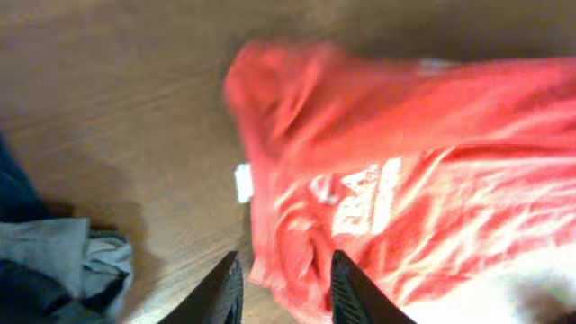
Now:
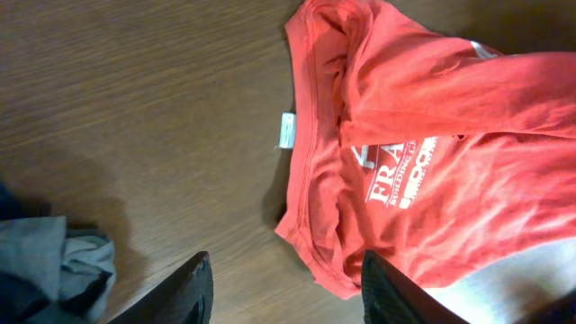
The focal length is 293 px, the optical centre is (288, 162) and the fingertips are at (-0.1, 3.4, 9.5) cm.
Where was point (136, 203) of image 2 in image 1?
[152, 207]
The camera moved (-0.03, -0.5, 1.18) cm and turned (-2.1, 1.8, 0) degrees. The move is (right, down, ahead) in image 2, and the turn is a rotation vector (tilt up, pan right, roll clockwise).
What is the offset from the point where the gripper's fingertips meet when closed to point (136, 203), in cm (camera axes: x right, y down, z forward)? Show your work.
Match in image 1: (152, 207)
Lens distortion: small
Without the rotation = (152, 207) rotated by (2.1, -1.8, 0) degrees = (141, 197)
Disparity in y = 197 - 203 = -6 px, too small to triangulate
Depth by eye ≈ 26.6 cm
Right of the camera = (x - centre x) × depth / focal length = (136 - 288) × 26.6 / 293 = -13.8 cm
Down from the camera = (y - centre y) × depth / focal length = (203 - 162) × 26.6 / 293 = 3.7 cm
Offset = (right, down, depth) - fingertips = (-13.8, 3.7, 26.6) - (-0.1, 3.4, 9.5) = (-13.7, 0.3, 17.1) cm
Would closing now pinch that exact spot? no
